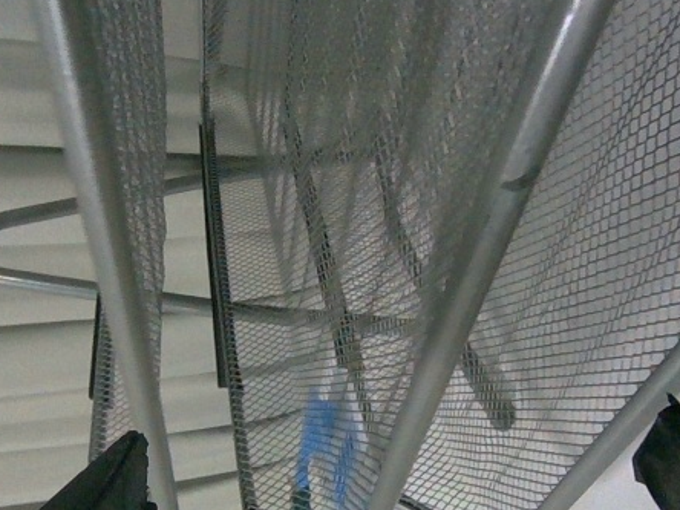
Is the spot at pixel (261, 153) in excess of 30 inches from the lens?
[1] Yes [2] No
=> 2
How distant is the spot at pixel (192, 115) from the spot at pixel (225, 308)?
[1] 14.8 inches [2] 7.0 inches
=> 2
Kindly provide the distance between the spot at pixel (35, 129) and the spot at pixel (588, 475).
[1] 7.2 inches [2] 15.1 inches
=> 2
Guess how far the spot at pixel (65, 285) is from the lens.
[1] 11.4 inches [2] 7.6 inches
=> 1
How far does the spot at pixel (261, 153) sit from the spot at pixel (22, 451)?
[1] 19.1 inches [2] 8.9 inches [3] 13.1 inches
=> 1
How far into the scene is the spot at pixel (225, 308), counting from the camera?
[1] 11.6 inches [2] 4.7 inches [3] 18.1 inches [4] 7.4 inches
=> 1
